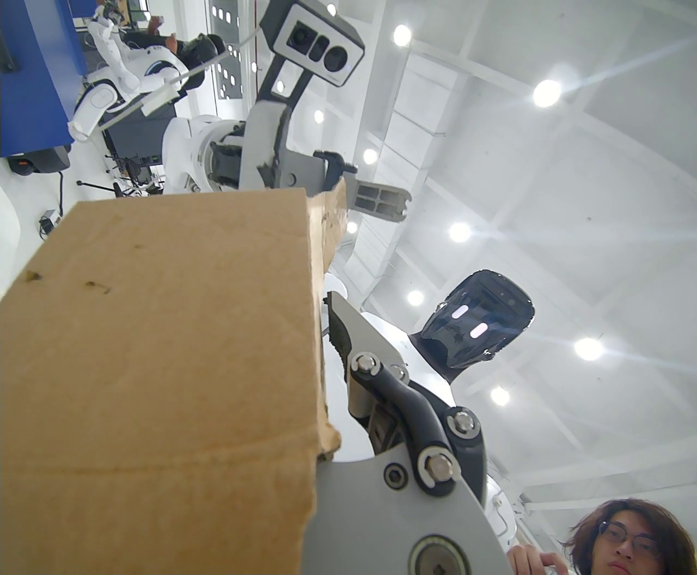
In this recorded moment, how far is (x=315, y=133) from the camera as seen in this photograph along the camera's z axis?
23.173ft

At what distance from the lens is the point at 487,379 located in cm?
600.9

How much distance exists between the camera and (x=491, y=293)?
0.522 metres

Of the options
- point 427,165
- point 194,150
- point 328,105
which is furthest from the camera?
point 328,105

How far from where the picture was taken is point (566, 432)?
198.51 inches

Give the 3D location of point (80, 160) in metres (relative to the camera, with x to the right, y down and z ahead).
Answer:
(-3.012, -1.557, 2.795)

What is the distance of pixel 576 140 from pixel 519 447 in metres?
6.433

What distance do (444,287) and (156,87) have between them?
230.29 inches

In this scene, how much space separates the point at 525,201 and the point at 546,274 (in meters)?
1.349

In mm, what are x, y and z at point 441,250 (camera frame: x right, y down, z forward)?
(2316, -990, 5866)

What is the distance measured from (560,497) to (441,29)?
10.081 meters

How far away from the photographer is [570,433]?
4999mm

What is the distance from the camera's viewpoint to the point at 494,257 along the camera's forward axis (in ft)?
16.743

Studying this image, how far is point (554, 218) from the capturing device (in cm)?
412.6

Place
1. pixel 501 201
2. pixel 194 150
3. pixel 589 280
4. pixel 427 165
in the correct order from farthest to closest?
1. pixel 427 165
2. pixel 501 201
3. pixel 589 280
4. pixel 194 150

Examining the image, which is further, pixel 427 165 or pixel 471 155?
pixel 427 165

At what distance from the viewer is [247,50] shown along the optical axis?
6368 mm

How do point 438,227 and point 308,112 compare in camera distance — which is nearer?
point 438,227

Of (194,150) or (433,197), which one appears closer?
(194,150)

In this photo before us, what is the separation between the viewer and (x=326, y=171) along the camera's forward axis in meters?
0.183

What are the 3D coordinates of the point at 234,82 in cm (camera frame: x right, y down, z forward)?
(-277.6, -562.9, 661.3)

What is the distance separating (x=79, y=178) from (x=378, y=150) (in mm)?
5638

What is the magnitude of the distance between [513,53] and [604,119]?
164.4 centimetres
